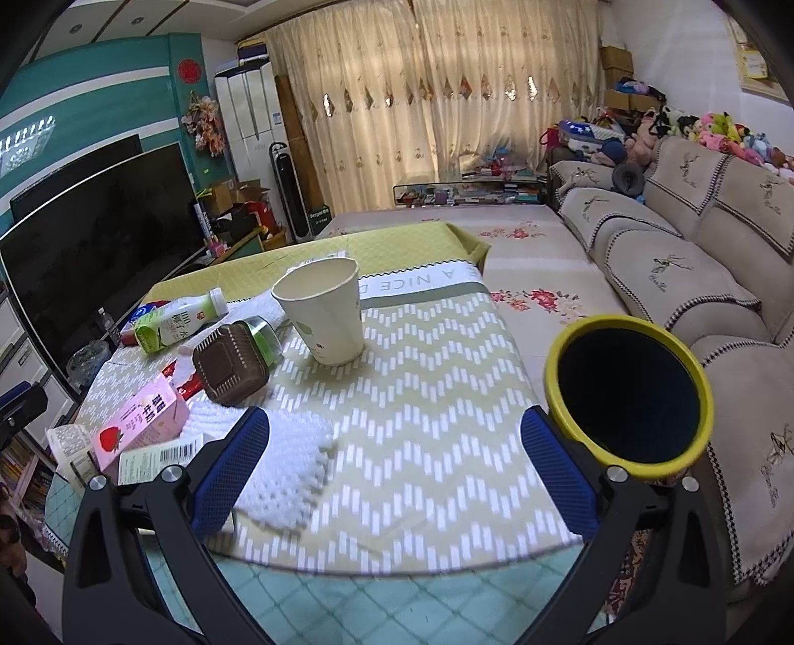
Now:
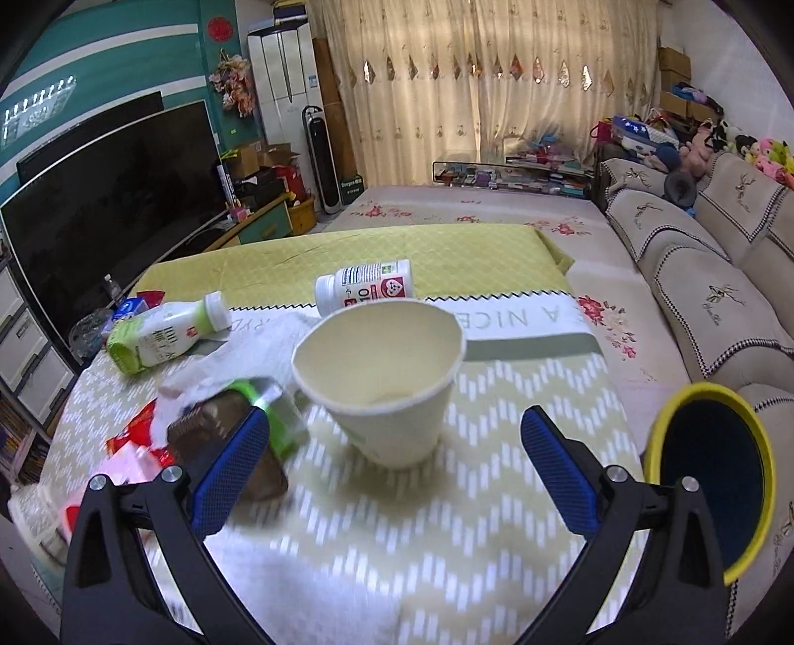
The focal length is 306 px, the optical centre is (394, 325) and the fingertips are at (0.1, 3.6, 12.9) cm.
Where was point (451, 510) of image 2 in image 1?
[370, 382]
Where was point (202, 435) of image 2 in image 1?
[220, 343]
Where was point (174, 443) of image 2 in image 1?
[199, 359]
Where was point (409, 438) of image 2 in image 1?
[341, 335]
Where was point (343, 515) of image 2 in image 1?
[303, 394]
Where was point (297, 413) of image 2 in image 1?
[276, 339]
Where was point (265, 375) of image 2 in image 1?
[256, 315]
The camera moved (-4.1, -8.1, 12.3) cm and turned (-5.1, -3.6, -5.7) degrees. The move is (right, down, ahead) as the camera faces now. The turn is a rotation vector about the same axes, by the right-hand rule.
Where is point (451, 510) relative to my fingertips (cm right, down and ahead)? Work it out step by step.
In image 1: (370, 382)
Lens distortion: too large to triangulate
Depth ≈ 15.1 cm
Right of the camera ≈ 3.3 cm
Down from the camera ≈ 10.7 cm
Offset = (right, down, depth) - fingertips = (3.3, 10.7, 15.1) - (0.1, 3.6, 12.9) = (3.2, 7.1, 2.2) cm
Would closing now pinch that exact spot? no
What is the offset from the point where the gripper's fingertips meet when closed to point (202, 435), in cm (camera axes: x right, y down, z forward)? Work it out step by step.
In image 1: (220, 343)
Lens distortion: too large to triangulate
Depth ≈ 13.4 cm
Right of the camera ≈ -10.4 cm
Down from the camera ≈ 6.0 cm
Offset = (right, down, depth) - fingertips = (-10.4, 6.0, 13.4) - (0.1, 3.6, 12.9) = (-10.5, 2.4, 0.5) cm
Would closing now pinch that exact spot? no
